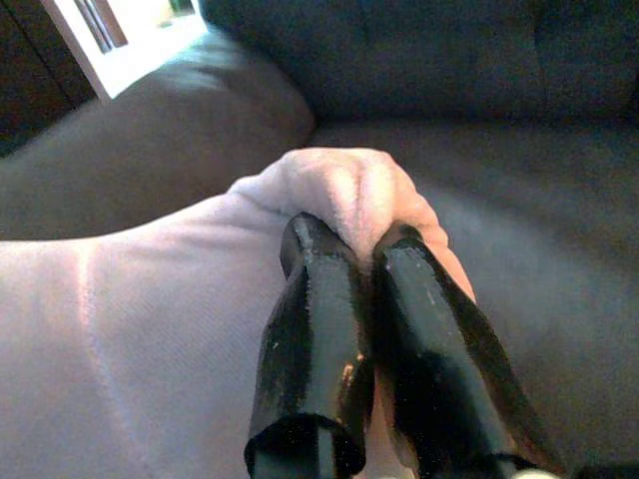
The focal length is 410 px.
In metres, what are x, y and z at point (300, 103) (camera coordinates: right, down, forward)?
(-0.028, -0.210, 0.632)

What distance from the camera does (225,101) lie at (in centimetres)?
56.2

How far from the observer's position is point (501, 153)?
0.551 metres

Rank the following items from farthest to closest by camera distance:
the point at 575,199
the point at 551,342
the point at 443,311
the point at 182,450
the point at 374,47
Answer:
the point at 374,47 → the point at 575,199 → the point at 551,342 → the point at 182,450 → the point at 443,311

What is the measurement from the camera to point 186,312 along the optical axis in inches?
4.24

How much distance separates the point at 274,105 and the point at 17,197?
0.348m

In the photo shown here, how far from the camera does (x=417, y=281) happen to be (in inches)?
2.55

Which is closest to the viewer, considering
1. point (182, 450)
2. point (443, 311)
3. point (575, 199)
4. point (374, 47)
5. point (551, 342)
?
point (443, 311)

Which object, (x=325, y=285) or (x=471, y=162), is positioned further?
(x=471, y=162)

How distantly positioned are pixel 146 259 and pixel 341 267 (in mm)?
75

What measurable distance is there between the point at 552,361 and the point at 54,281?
363 mm

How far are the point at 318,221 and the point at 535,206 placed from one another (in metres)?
0.447

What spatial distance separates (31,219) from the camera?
1.240 ft

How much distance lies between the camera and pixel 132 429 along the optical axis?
0.098 metres

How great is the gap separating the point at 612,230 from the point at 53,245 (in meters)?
0.493

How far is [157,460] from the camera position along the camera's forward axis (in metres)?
0.097

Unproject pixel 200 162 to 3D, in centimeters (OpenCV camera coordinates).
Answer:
(-13.9, -8.7, 47.2)

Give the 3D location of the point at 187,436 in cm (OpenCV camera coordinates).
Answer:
(-3.1, 4.8, 9.6)

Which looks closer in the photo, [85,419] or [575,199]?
[85,419]

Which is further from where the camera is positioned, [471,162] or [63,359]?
[471,162]

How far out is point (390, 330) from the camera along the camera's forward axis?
6.4 centimetres

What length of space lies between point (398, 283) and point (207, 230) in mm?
72

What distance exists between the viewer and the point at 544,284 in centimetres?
38.0
